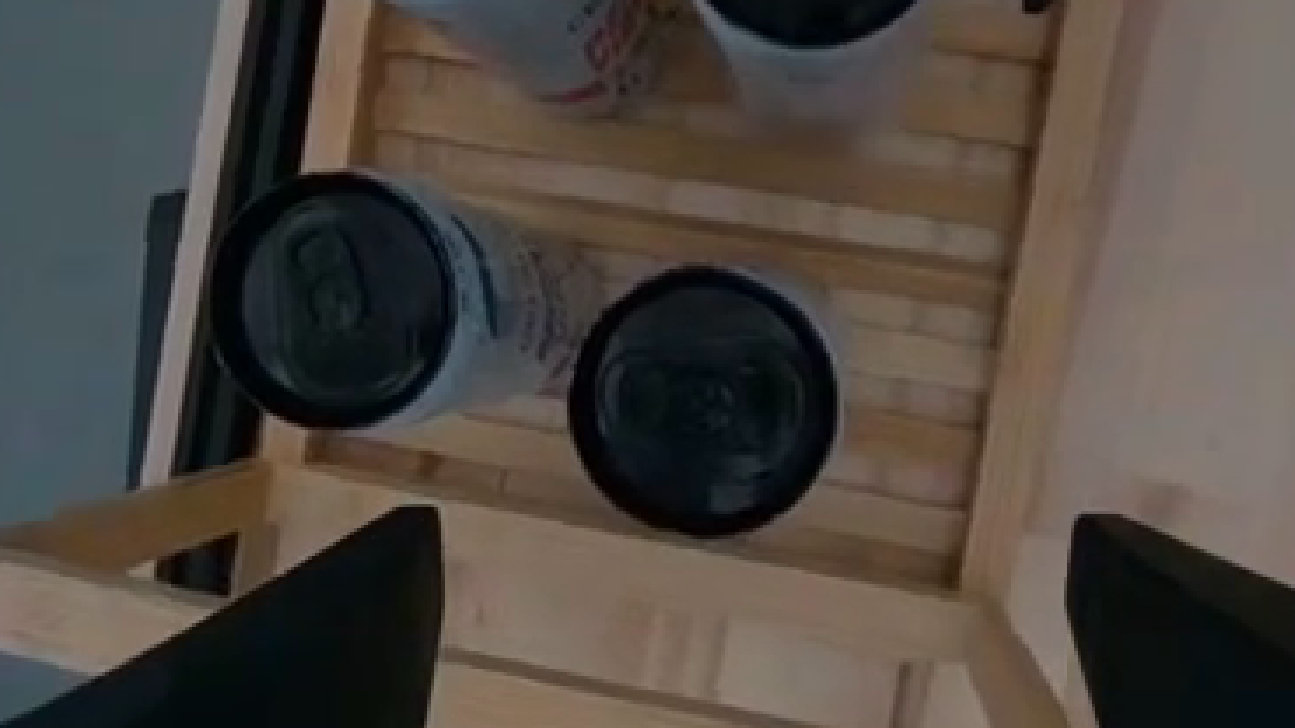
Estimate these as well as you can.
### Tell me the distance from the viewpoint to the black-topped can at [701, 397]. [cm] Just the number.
22.8

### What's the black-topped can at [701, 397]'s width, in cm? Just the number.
5.5

